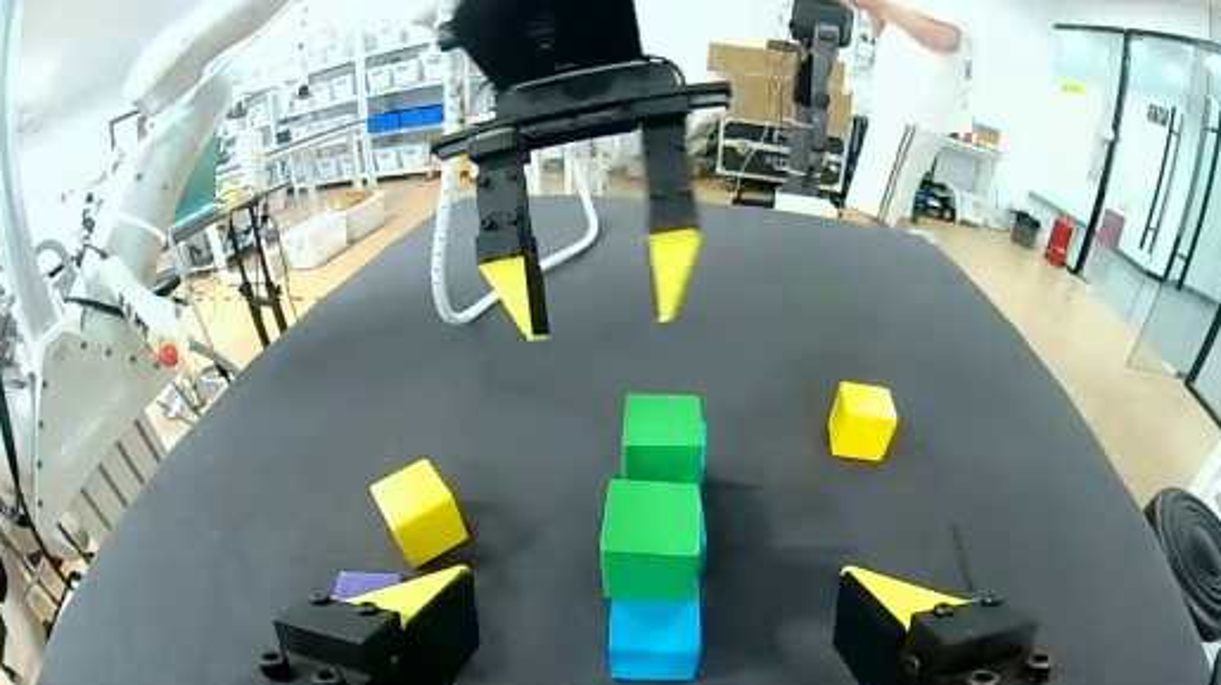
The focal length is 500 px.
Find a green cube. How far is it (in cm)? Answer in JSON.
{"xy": [650, 522], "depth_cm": 15.2}
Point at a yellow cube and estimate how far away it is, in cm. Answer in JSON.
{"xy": [413, 498], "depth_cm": 18.5}
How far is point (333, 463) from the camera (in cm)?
23.2
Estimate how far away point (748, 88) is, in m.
3.253
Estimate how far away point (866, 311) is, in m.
0.410
